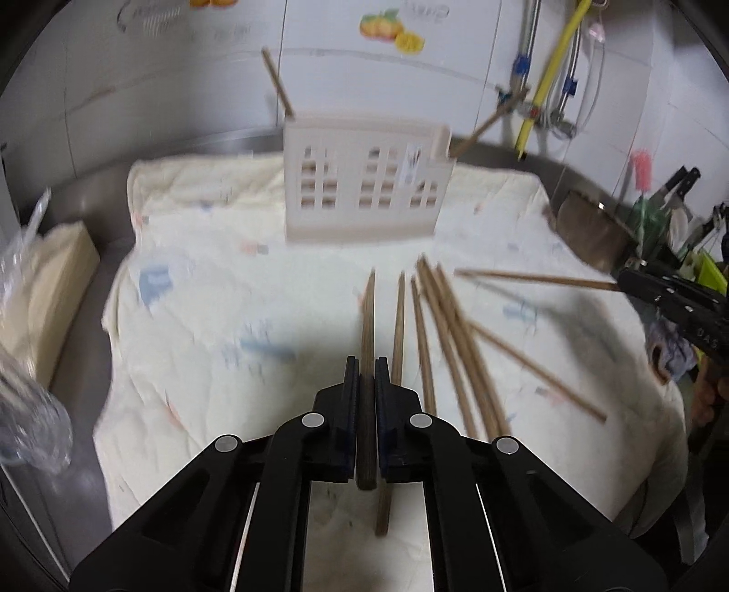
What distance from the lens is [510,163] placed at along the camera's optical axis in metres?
0.453

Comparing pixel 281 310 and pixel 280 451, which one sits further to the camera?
pixel 281 310

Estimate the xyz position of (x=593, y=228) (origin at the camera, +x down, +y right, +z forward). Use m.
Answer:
(-0.109, 0.376, 0.345)

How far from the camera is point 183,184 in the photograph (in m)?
0.270

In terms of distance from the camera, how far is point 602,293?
331mm

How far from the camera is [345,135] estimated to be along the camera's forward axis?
0.231 meters

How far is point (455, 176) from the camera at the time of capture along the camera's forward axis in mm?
426

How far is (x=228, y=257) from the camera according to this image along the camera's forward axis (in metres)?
0.276

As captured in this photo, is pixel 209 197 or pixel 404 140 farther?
pixel 209 197

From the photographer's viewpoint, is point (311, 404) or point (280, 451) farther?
point (311, 404)

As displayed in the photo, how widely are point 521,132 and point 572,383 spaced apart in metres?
0.472

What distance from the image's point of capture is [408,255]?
321mm

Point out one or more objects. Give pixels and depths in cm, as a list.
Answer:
- single chopstick (368, 314): 24.4 cm

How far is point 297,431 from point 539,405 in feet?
0.708

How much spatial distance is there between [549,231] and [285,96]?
494mm

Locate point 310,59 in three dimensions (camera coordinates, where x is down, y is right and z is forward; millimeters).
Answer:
(-300, -73, 260)

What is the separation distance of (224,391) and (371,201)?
23.2 centimetres

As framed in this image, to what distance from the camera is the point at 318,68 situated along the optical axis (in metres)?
0.273
